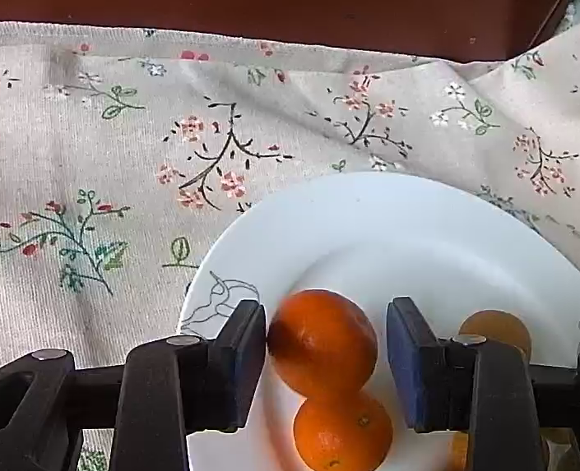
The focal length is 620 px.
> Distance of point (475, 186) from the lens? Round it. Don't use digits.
thirty-one centimetres
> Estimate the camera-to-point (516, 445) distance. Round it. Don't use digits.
seven centimetres
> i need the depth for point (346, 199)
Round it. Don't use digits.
twenty-five centimetres
